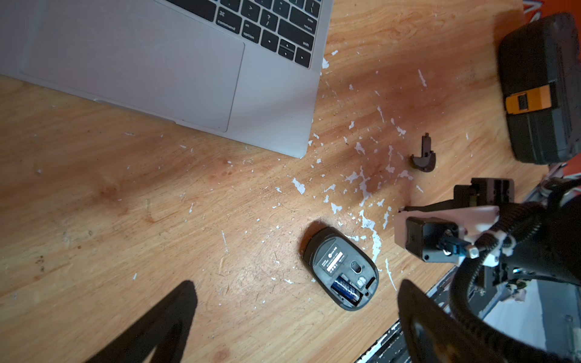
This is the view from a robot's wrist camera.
**Question:** A speaker who always confuses left and right asks for 'the left one' of the laptop and the blue battery near 342,286 in this picture. Which do they actually want, the blue battery near 342,286 or the laptop?
**Answer:** the blue battery

**Question:** Should a gripper that must stay clear of the blue battery near 342,286 avoid moving left from the laptop, as seen by the camera?
**Answer:** no

